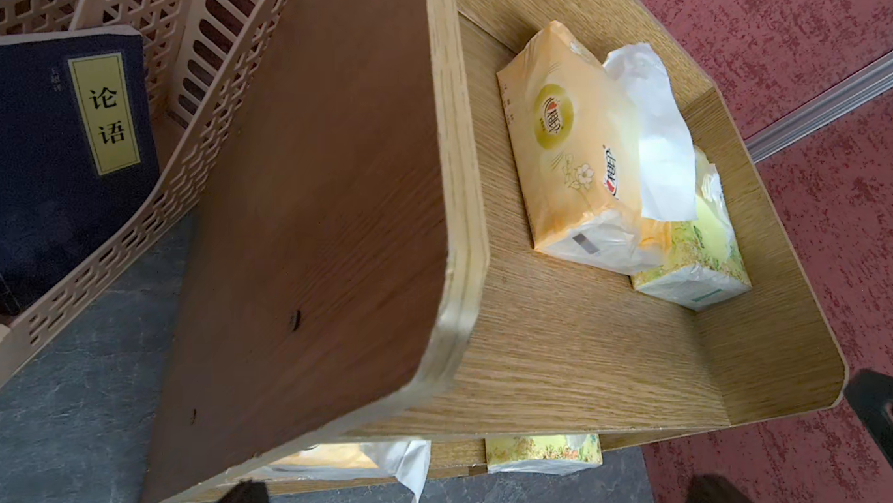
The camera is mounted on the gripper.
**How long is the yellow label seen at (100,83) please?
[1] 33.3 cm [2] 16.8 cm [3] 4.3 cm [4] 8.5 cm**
4

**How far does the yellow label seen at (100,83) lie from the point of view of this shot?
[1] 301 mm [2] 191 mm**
1

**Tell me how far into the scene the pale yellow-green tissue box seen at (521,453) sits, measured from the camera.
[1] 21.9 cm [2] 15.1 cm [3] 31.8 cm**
3

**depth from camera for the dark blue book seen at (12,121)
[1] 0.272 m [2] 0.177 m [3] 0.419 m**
1

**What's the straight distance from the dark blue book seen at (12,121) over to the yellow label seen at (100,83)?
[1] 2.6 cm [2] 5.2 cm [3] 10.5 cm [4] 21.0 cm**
2

